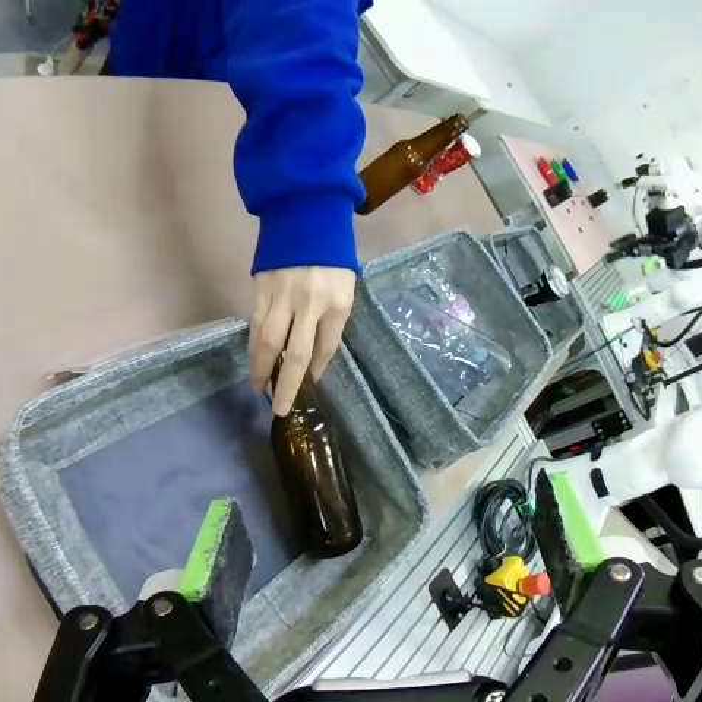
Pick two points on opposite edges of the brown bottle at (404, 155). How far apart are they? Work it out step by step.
Real size ≈ 5.1 cm
Edges: (395, 143), (419, 175)
Apparent size = √((419 - 395)² + (175 - 143)²) = 40 px
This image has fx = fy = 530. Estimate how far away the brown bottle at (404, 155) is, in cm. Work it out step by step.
Depth = focal length · real size / apparent size = 530 · 5.1 / 40 = 67.6 cm
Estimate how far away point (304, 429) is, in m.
0.406
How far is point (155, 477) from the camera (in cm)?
36.6
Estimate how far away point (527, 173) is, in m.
1.816
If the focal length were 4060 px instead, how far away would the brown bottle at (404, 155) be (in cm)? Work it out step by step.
Depth = focal length · real size / apparent size = 4060 · 5.1 / 40 = 517.6 cm
